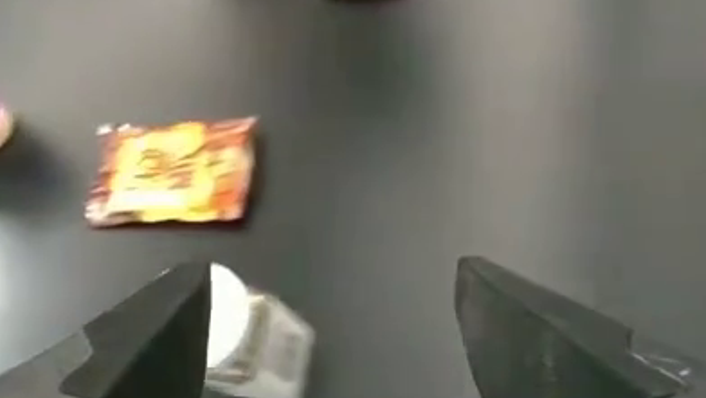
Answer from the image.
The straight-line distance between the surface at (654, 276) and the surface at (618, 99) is 104 mm.
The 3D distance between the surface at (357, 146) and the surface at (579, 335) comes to 296 mm.
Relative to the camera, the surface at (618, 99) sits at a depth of 347 mm.
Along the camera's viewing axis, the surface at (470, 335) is 102 mm out.
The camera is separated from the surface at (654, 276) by 303 mm.
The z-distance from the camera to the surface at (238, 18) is 440 mm.
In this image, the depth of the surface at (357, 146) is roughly 367 mm.
